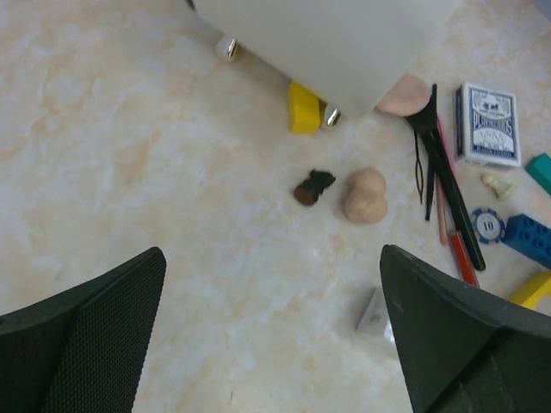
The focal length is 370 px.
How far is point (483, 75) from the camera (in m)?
0.444
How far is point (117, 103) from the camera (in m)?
0.359
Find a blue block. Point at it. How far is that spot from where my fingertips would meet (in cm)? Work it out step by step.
Where the fingertips would meet: at (272, 255), depth ≈ 14.9 cm
Blue block: at (533, 240), depth ≈ 37.4 cm
Ahead = object depth − fingertip depth = 37.4 − 14.9 = 22.5 cm
Right of the fingertips ≈ 26.5 cm
Down from the fingertips ≈ 1.5 cm
Total distance = √(ahead² + right² + down²) = √(22.5² + 26.5² + 1.5²) = 34.8 cm
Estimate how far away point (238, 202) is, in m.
0.353
